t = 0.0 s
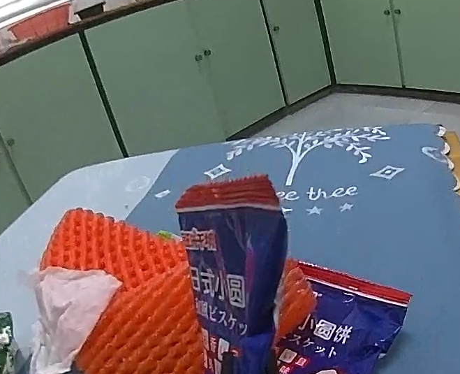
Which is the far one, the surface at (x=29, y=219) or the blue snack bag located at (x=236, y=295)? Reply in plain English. Of the two, the surface at (x=29, y=219) and the blue snack bag located at (x=236, y=295), the farther is the surface at (x=29, y=219).
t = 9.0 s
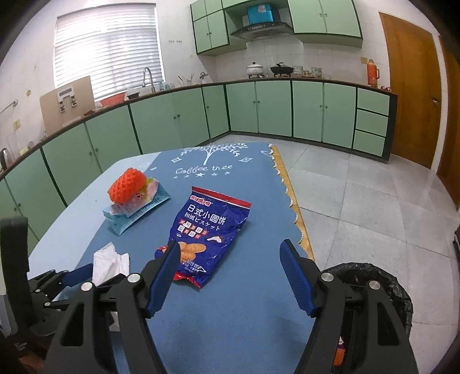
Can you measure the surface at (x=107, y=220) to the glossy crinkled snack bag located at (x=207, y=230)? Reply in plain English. The direct distance between the surface at (x=107, y=220) and the glossy crinkled snack bag located at (x=207, y=230) works out to 0.205 metres.
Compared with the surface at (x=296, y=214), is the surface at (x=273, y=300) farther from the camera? no
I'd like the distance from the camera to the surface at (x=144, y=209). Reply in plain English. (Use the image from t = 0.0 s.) The picture puts the surface at (x=144, y=209) at a depth of 0.453 metres.
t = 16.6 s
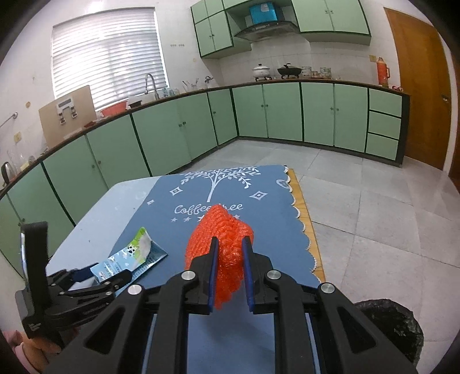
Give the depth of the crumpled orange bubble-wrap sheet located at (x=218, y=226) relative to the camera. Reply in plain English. From where the picture was taken, the crumpled orange bubble-wrap sheet located at (x=218, y=226) is about 0.152 metres away.
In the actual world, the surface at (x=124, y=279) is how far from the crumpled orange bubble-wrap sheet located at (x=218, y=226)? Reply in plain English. As the crow flies, the surface at (x=124, y=279) to the crumpled orange bubble-wrap sheet located at (x=218, y=226) is 0.150 metres.
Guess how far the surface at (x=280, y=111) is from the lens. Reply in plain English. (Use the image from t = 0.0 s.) Along the camera's viewing axis, the surface at (x=280, y=111) is 2.251 metres out.
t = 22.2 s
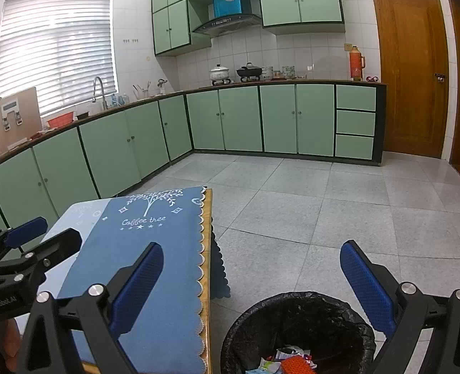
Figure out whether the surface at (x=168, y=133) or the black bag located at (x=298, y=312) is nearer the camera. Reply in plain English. In this photo, of the black bag located at (x=298, y=312) and the surface at (x=168, y=133), the one closer to the camera is the black bag located at (x=298, y=312).
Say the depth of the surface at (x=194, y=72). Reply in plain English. In camera coordinates, the surface at (x=194, y=72) has a depth of 2.835 metres.
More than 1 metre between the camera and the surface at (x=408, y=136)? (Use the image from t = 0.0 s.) no
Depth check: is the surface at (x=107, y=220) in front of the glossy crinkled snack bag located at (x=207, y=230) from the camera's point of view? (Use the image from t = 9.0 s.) no
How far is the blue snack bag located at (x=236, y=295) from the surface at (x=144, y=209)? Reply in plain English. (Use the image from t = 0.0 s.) The real-world distance between the blue snack bag located at (x=236, y=295) and the surface at (x=144, y=209) is approximately 0.358 metres.
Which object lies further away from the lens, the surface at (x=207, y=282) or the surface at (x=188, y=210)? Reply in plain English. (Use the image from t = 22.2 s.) Depth comparison of the surface at (x=207, y=282) and the surface at (x=188, y=210): the farther is the surface at (x=188, y=210).
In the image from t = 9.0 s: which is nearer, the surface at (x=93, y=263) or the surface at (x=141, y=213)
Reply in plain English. Out of the surface at (x=93, y=263) and the surface at (x=141, y=213), closest to the camera is the surface at (x=93, y=263).
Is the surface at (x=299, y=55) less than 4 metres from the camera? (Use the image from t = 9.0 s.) yes
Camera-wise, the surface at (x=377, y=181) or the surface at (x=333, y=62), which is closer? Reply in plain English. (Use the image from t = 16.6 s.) Of the surface at (x=333, y=62) and the surface at (x=377, y=181), the one nearer the lens is the surface at (x=377, y=181).
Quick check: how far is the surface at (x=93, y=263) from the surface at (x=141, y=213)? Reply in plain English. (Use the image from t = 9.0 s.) The vector from the surface at (x=93, y=263) to the surface at (x=141, y=213) has a length of 0.117 metres.
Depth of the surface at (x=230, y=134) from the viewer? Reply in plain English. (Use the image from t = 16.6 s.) The estimated depth of the surface at (x=230, y=134) from the camera is 2.292 metres.
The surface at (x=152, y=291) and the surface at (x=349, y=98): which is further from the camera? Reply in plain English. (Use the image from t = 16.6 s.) Measured from the camera, the farther of the surface at (x=152, y=291) and the surface at (x=349, y=98) is the surface at (x=349, y=98).
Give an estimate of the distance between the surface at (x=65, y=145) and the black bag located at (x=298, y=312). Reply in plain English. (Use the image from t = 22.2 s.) Taking depth into account, the surface at (x=65, y=145) and the black bag located at (x=298, y=312) are 1.800 metres apart.
